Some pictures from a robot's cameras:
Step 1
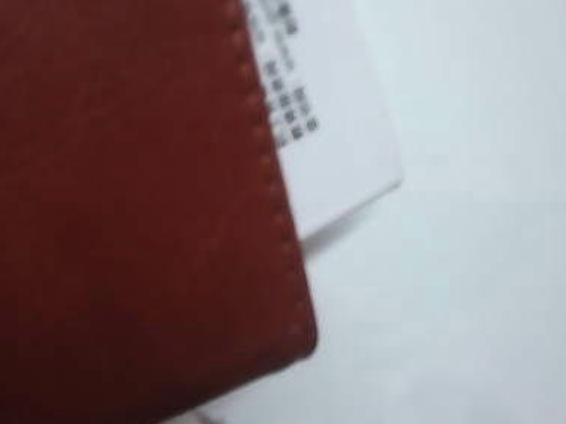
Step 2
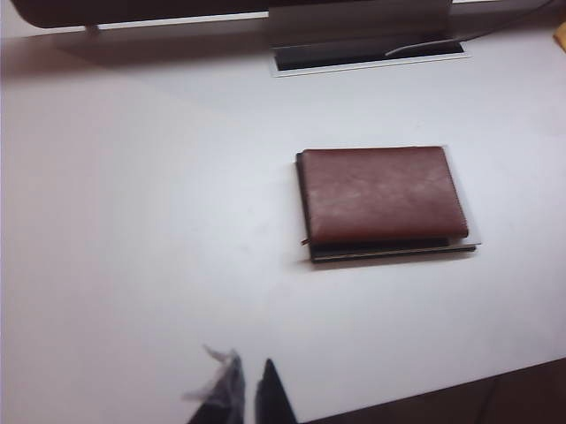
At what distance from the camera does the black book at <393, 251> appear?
0.561 metres
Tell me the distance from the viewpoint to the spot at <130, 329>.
0.506 metres
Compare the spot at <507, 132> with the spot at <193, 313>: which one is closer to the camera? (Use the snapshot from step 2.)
the spot at <193, 313>
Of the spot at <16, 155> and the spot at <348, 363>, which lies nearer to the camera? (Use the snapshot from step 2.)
the spot at <348, 363>
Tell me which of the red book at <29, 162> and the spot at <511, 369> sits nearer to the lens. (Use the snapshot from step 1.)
the red book at <29, 162>
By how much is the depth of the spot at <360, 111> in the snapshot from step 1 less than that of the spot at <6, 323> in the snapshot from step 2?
0.379 metres
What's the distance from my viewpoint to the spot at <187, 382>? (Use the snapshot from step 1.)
0.085 metres
